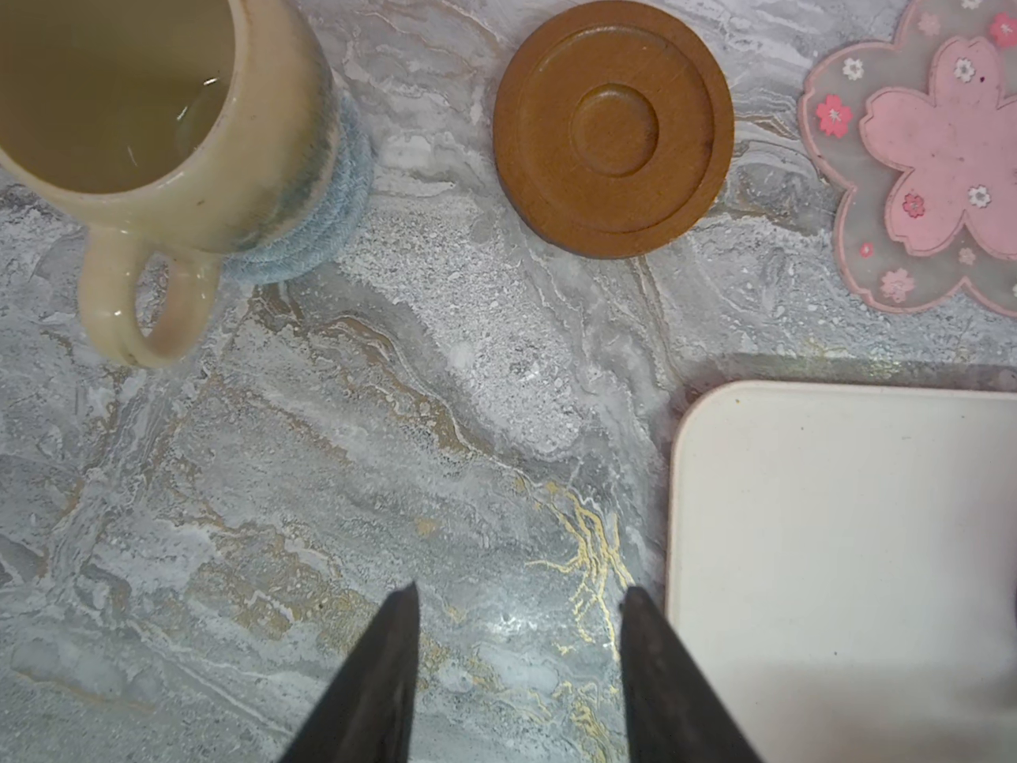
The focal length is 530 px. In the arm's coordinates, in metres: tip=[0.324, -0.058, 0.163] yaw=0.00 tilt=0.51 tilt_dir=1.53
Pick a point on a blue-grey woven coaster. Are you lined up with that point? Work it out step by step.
Blue-grey woven coaster: at (275, 263)
Spot straight below the gripper: (507, 444)
Gap right in the picture ≈ -0.104 m
Gap up in the picture ≈ 0.078 m
Picture right, in the arm's axes = (cos(yaw), sin(yaw)) = (cos(0.00), sin(0.00)) = (1.000, 0.000)
Picture up, in the arm's axes = (-sin(yaw), cos(yaw)) = (0.000, 1.000)
Move = gap right · picture right + gap up · picture up = -0.104 · (1.000, 0.000) + 0.078 · (0.000, 1.000) = (-0.104, 0.078) m
Target = tip + move = (0.324, -0.058) + (-0.104, 0.078) = (0.220, 0.020) m
Distance to move = √((-0.104)² + 0.078²) = 0.130 m
Lined up (within 0.02 m)? 0.130 ≥ 0.02, so no
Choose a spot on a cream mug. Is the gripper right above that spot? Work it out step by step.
Cream mug: at (144, 75)
Spot straight below the gripper: (507, 444)
Gap right in the picture ≈ -0.140 m
Gap up in the picture ≈ 0.142 m
Picture right, in the arm's axes = (cos(yaw), sin(yaw)) = (cos(0.00), sin(0.00)) = (1.000, 0.000)
Picture up, in the arm's axes = (-sin(yaw), cos(yaw)) = (0.000, 1.000)
Move = gap right · picture right + gap up · picture up = -0.140 · (1.000, 0.000) + 0.142 · (0.000, 1.000) = (-0.140, 0.142) m
Target = tip + move = (0.324, -0.058) + (-0.140, 0.142) = (0.184, 0.084) m
Distance to move = √((-0.140)² + 0.142²) = 0.199 m
Lined up (within 0.02 m)? 0.199 ≥ 0.02, so no
